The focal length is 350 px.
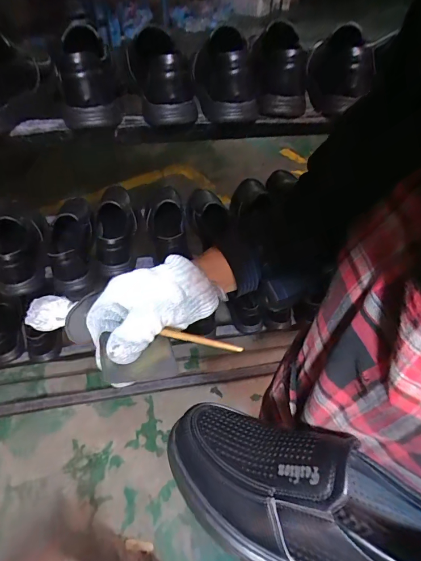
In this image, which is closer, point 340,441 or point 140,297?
point 340,441

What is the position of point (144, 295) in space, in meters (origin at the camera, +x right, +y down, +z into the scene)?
(-0.058, 0.013, 0.310)

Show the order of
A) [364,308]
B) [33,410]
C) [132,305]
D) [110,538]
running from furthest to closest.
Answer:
1. [33,410]
2. [110,538]
3. [132,305]
4. [364,308]

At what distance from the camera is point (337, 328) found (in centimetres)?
28.2

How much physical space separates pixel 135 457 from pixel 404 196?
126.8cm

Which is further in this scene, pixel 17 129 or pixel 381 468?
pixel 17 129

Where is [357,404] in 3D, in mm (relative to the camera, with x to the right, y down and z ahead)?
(111, 94, 265)

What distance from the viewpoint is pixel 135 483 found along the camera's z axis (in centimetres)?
118.0

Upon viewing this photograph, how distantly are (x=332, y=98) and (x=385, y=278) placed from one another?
437mm

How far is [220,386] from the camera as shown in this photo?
1377 millimetres

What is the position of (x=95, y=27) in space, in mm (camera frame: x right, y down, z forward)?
(-214, -470, 646)

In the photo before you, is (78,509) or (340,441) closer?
(340,441)

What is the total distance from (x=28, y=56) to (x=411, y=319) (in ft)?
2.474

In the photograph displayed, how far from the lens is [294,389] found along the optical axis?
36.6 cm

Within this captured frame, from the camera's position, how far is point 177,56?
1.660 ft

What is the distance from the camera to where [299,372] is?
1.205 ft

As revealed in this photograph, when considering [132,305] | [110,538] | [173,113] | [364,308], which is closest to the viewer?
[364,308]

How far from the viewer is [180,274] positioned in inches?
12.35

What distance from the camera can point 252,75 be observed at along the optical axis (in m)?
0.505

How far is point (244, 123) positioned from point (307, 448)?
1.548ft

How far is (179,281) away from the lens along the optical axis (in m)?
0.311

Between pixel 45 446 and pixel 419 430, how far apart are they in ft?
4.501

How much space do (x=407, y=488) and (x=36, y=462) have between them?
131.6 centimetres
